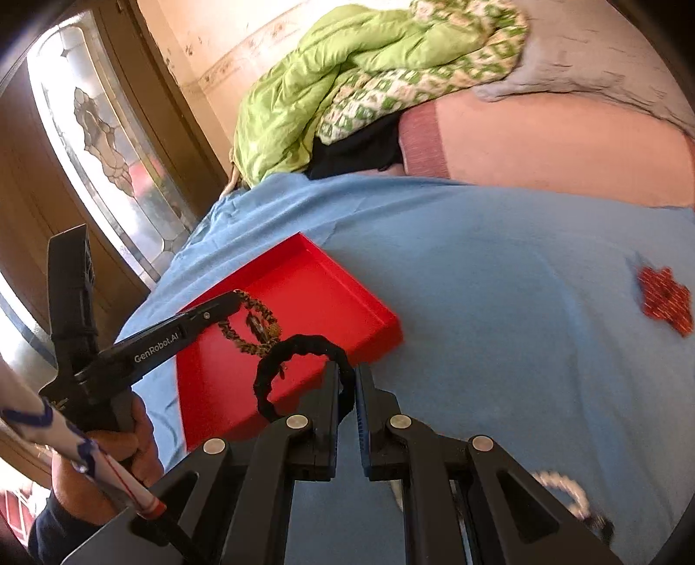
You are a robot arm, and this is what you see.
Of the point at (149,363) and the point at (206,270), the one nearer the lens is the point at (149,363).
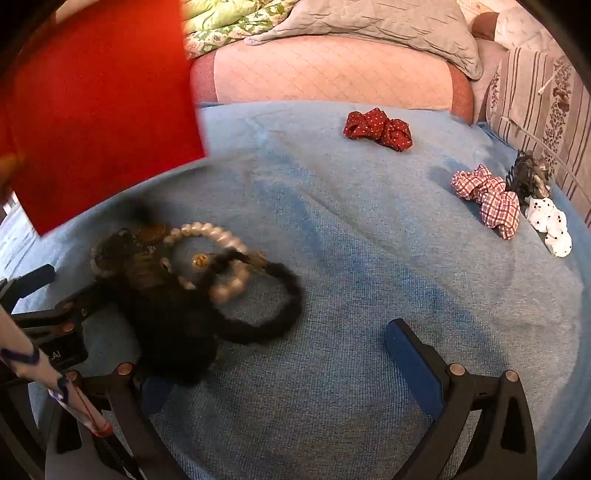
Of the point at (256,73) and the point at (439,270), the one nearer the lens is the point at (439,270).
